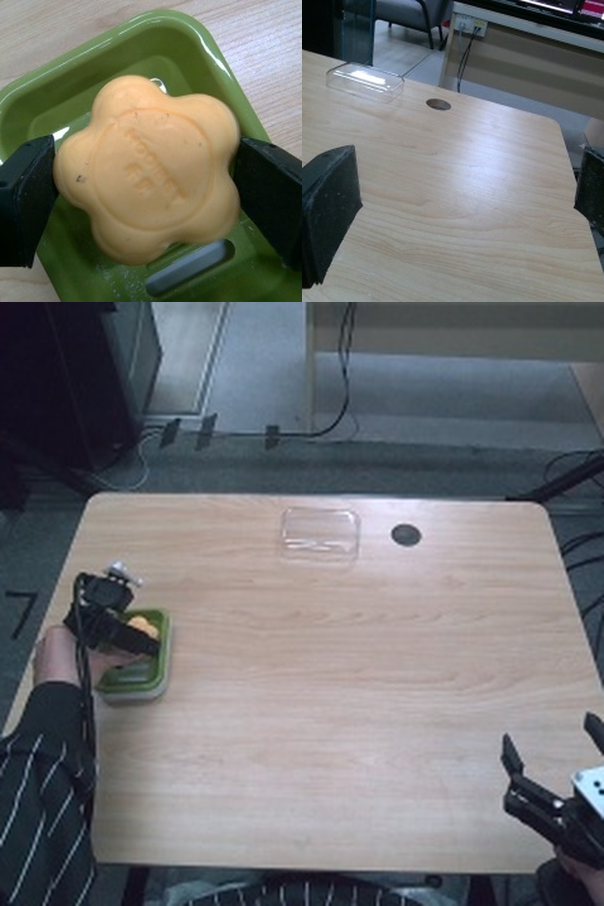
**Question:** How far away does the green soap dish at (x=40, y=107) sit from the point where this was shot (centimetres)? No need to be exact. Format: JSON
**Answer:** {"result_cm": 11}

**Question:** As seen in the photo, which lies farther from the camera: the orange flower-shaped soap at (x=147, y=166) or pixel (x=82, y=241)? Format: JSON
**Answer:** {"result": "pixel (x=82, y=241)"}

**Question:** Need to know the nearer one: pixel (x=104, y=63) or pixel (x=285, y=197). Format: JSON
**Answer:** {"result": "pixel (x=285, y=197)"}

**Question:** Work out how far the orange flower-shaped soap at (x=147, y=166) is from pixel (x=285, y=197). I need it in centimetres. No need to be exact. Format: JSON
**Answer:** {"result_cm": 4}

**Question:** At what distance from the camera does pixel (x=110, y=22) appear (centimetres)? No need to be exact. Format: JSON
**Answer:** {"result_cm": 14}

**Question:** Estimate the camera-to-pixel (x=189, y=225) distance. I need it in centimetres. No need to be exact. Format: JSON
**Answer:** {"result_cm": 8}

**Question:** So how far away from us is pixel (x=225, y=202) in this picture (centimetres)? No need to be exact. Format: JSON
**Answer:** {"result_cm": 8}

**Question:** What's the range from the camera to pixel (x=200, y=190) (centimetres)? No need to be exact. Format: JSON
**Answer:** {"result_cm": 8}

